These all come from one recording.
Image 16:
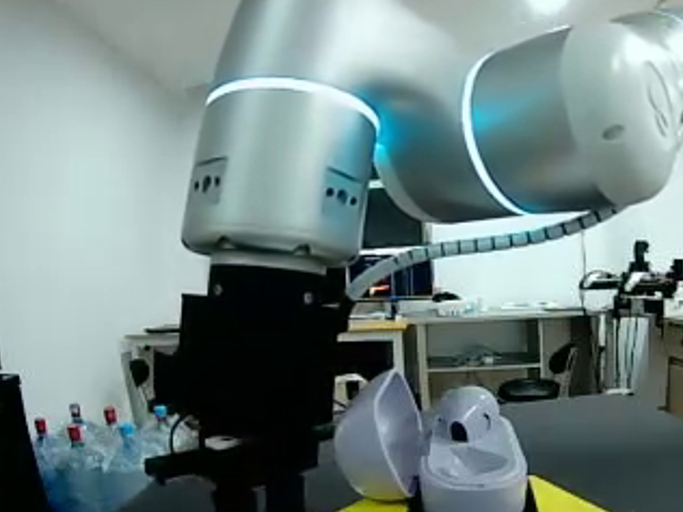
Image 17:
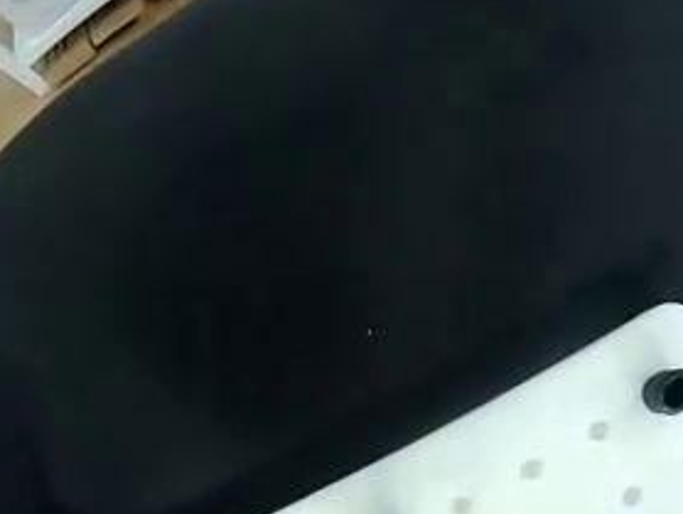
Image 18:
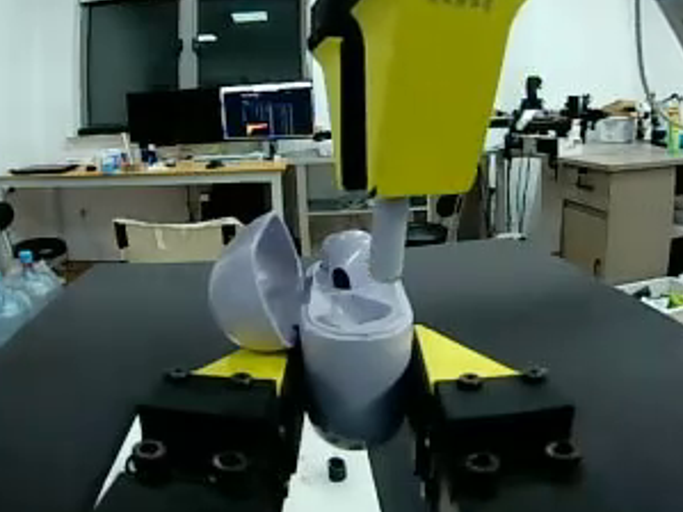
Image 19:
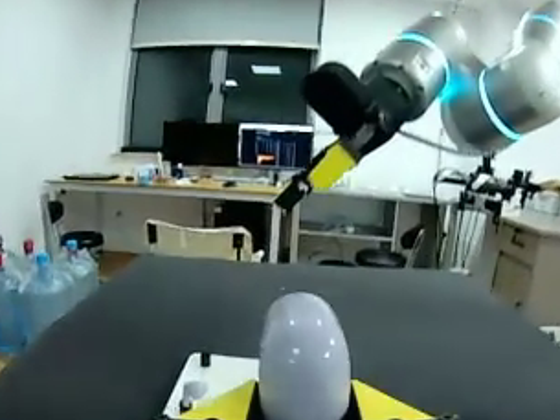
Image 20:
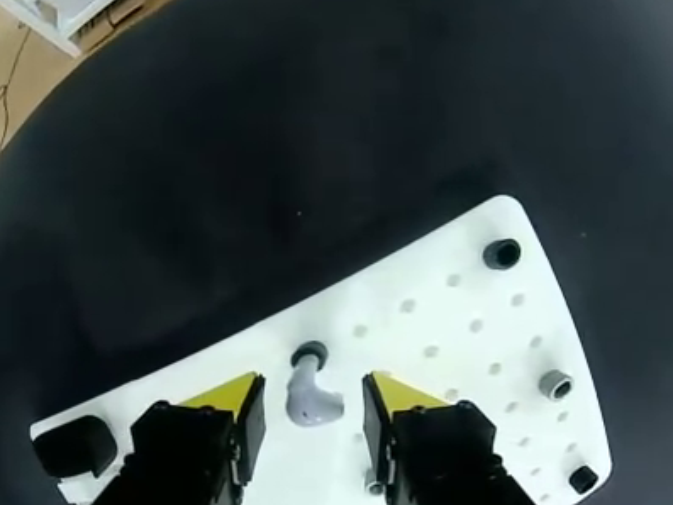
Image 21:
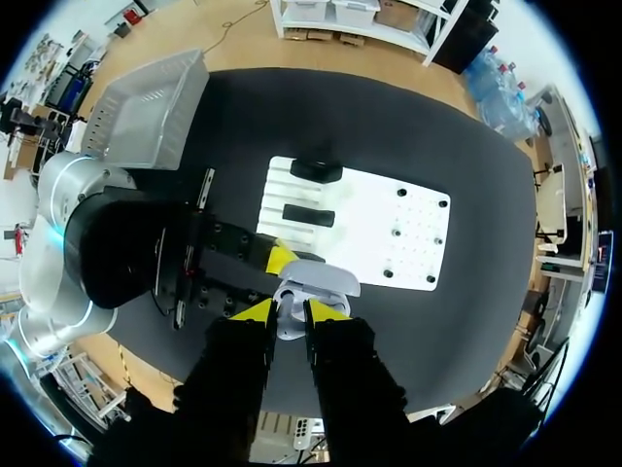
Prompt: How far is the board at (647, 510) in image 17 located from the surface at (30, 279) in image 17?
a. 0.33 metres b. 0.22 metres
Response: b.

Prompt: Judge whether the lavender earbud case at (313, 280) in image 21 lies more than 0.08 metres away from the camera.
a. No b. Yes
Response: b.

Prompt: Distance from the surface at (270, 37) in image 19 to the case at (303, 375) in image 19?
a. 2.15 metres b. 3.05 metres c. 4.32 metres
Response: b.

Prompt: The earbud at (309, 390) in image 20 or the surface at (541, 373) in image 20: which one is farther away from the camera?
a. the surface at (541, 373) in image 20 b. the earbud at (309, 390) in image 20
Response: a.

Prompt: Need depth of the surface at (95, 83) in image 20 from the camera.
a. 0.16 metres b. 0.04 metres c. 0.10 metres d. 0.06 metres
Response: a.

